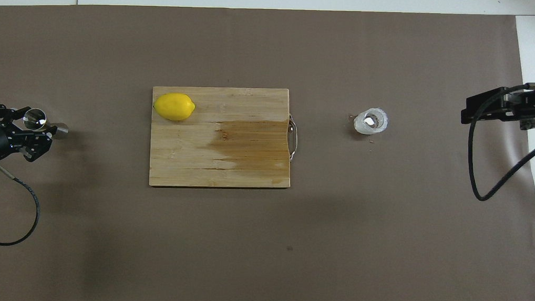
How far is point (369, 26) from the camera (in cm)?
93.1
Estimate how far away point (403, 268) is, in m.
0.849
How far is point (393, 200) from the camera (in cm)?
86.2
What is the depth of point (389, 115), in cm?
88.9
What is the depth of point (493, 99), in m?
0.450
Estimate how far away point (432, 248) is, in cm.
85.4
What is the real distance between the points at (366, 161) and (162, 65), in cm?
56.0
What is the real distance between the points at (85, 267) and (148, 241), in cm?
15.2
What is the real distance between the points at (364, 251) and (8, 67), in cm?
98.1
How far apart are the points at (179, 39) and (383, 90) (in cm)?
53.0
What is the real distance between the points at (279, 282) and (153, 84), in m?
0.566
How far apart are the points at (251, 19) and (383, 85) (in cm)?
37.6
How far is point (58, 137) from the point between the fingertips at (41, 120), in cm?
9.6
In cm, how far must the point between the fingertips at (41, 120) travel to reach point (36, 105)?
12.7
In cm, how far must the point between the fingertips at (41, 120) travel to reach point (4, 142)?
13.7
